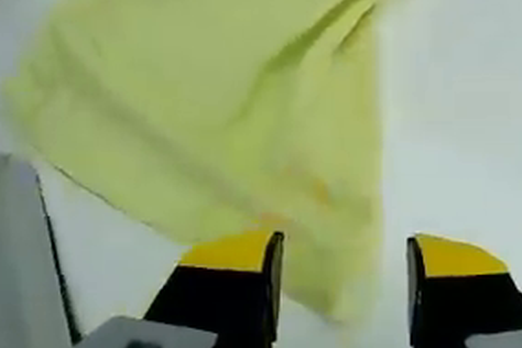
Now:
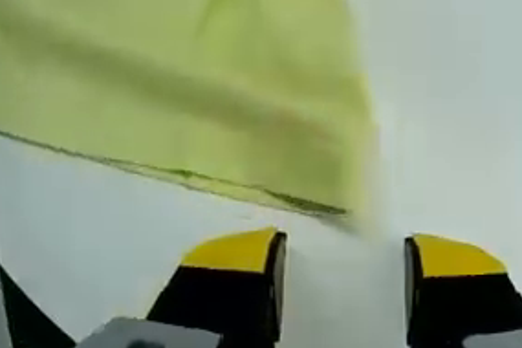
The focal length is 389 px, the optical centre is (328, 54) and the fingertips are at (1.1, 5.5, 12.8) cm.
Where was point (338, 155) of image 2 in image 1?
[346, 269]
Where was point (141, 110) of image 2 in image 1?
[175, 183]
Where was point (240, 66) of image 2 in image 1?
[270, 164]
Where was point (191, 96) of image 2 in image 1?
[221, 182]
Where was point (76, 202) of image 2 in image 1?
[109, 247]
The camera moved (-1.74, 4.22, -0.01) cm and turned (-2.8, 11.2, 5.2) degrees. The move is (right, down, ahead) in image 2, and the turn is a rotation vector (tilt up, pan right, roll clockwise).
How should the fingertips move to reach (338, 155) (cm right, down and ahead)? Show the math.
Match in image 1: (346, 269)
Lens distortion: too large to triangulate
Depth by eye ≈ 14.3 cm
Right of the camera = (x - centre x) × depth / focal length = (338 - 328) × 14.3 / 389 = 0.4 cm
Down from the camera = (y - centre y) × depth / focal length = (155 - 54) × 14.3 / 389 = 3.7 cm
Offset = (right, down, depth) - fingertips = (0.4, 3.7, 14.3) - (1.1, 5.5, 12.8) = (-0.7, -1.8, 1.5) cm
Between the fingers? no
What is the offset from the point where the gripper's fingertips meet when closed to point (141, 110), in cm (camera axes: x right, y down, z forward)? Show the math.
Match in image 1: (175, 183)
Lens distortion: too large to triangulate
Depth by eye ≈ 16.4 cm
Right of the camera ≈ -8.6 cm
Down from the camera ≈ 2.6 cm
Offset = (right, down, depth) - fingertips = (-8.6, 2.6, 16.4) - (1.1, 5.5, 12.8) = (-9.7, -2.9, 3.6) cm
Between the fingers? no
